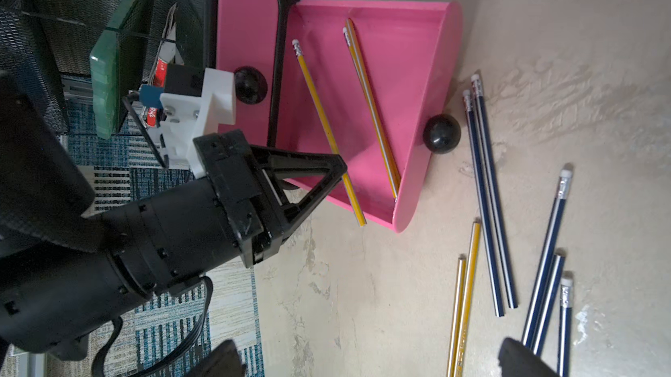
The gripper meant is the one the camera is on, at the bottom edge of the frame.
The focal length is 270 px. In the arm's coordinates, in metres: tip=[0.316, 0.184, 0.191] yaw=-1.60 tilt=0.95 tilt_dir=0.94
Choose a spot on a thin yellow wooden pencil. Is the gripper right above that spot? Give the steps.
Thin yellow wooden pencil: pixel (477, 225)
Spot straight below the gripper: (543, 278)
Gap right in the image ≈ -0.053 m
Gap up in the image ≈ 0.036 m
Image right, in the arm's axes = (cos(yaw), sin(yaw)) = (cos(-1.60), sin(-1.60)) = (-0.029, -1.000)
Image up, in the arm's axes = (-sin(yaw), cos(yaw)) = (1.000, -0.029)
Move = gap right × image right + gap up × image up = -0.053 × (-0.029, -1.000) + 0.036 × (1.000, -0.029) = (0.038, 0.052) m
Target = tip + move = (0.316, 0.184) + (0.038, 0.052) = (0.354, 0.236) m
Distance to move = √(0.038² + 0.052²) = 0.064 m
Lined up (within 0.02 m)? 0.064 ≥ 0.02, so no
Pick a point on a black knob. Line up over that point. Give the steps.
Black knob: pixel (249, 80)
Spot straight below the gripper: (543, 278)
Gap right in the image ≈ -0.188 m
Gap up in the image ≈ 0.159 m
Image right, in the arm's axes = (cos(yaw), sin(yaw)) = (cos(-1.60), sin(-1.60)) = (-0.029, -1.000)
Image up, in the arm's axes = (-sin(yaw), cos(yaw)) = (1.000, -0.029)
Move = gap right × image right + gap up × image up = -0.188 × (-0.029, -1.000) + 0.159 × (1.000, -0.029) = (0.164, 0.183) m
Target = tip + move = (0.316, 0.184) + (0.164, 0.183) = (0.480, 0.367) m
Distance to move = √(0.164² + 0.183²) = 0.246 m
Lined up before moving (within 0.02 m)? 0.246 ≥ 0.02, so no
